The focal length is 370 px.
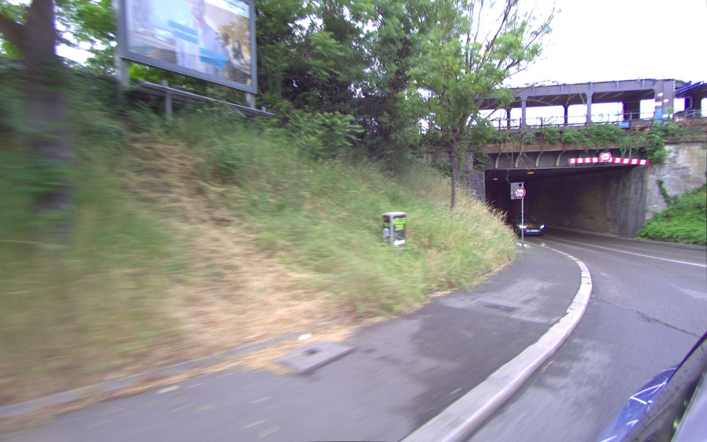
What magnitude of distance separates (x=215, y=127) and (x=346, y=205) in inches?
146

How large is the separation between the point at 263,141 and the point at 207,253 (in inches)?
223

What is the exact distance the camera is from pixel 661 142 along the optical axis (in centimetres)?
2028

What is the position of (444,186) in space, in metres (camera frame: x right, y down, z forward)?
(4.40, -1.34, 16.85)

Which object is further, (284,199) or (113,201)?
(284,199)

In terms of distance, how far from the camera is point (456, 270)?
7.03 meters

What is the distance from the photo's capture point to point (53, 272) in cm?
334

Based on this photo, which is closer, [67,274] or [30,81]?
[67,274]

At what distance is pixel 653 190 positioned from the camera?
67.2ft

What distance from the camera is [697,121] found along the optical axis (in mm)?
20071

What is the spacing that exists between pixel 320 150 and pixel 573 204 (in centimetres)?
2592

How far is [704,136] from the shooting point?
19.9 meters

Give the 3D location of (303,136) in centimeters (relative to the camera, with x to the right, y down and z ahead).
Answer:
(-138, -235, 1112)

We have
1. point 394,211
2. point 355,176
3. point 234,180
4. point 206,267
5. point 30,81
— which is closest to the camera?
point 30,81

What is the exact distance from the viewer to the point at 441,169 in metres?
20.8

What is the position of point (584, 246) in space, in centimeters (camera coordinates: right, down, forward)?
(1185, 142, 1835)

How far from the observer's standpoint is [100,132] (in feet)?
22.7

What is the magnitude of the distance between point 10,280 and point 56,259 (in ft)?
2.25

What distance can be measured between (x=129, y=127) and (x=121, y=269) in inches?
208

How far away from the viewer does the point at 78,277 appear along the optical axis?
340 cm

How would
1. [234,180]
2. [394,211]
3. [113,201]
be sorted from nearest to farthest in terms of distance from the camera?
[113,201]
[234,180]
[394,211]

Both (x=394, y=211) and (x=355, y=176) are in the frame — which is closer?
(x=394, y=211)

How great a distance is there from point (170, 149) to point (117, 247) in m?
4.20
